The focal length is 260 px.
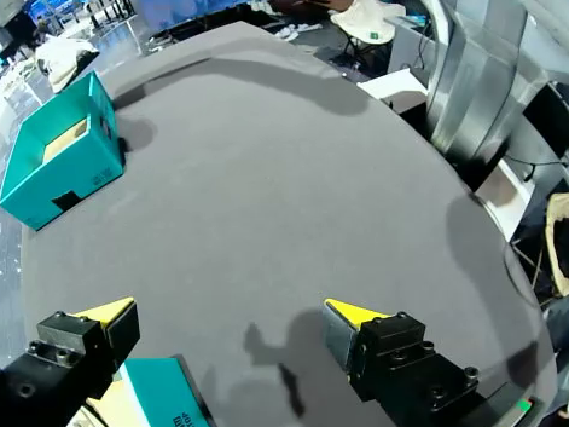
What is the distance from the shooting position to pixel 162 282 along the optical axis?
363mm

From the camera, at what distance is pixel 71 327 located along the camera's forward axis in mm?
57

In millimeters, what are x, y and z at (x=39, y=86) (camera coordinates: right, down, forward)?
(-4540, -2513, 2691)

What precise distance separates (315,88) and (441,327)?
57.2cm

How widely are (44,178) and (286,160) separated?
1.628 ft

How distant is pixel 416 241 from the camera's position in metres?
0.39

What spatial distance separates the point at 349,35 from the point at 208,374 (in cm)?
226.1

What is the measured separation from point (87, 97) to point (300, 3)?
388.8 centimetres

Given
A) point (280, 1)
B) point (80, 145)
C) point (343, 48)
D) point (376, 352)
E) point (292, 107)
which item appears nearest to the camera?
point (376, 352)

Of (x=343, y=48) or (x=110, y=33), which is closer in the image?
(x=343, y=48)

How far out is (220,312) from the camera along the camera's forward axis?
343mm

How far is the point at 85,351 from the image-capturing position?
5.5cm

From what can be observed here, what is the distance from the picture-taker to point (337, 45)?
2.18 metres

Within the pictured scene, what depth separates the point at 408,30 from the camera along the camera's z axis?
0.92m

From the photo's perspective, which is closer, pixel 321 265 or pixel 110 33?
pixel 321 265

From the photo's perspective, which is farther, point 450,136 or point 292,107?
point 450,136

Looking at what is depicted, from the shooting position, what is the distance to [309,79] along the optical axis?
0.60 metres

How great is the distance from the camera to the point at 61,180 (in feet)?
1.22

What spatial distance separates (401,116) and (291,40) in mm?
1991

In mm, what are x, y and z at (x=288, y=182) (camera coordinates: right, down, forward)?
(7, -55, 448)

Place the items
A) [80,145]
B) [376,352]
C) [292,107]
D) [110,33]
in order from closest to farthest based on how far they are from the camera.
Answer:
[376,352], [80,145], [292,107], [110,33]

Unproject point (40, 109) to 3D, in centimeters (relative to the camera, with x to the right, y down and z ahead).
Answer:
(-71.8, -32.5, 45.5)

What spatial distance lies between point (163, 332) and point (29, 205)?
41.8 centimetres
